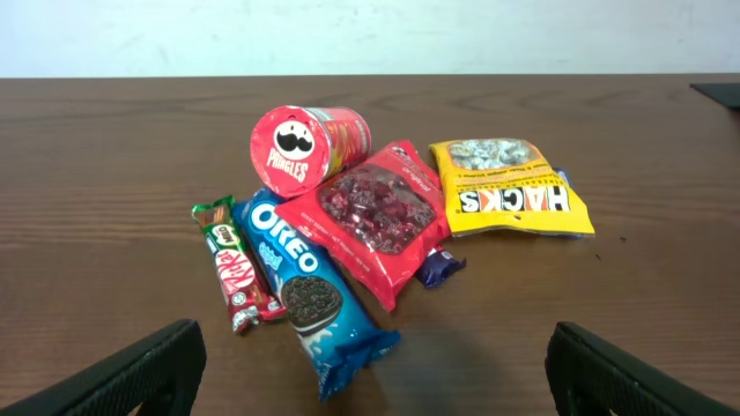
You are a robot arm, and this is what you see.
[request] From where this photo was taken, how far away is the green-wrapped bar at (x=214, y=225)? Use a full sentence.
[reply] The distance from the camera to the green-wrapped bar at (x=214, y=225) is 29.7 cm.
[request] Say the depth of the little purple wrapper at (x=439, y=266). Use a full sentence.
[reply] The little purple wrapper at (x=439, y=266) lies at roughly 27.9 cm from the camera.
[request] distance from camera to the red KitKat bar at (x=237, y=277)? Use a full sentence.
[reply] The red KitKat bar at (x=237, y=277) is at a depth of 26.2 cm.
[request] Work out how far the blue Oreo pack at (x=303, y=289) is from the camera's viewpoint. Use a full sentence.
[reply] From the viewpoint of this photo, the blue Oreo pack at (x=303, y=289) is 23.2 cm away.
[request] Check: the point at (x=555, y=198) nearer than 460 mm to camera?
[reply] yes
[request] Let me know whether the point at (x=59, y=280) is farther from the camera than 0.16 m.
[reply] yes
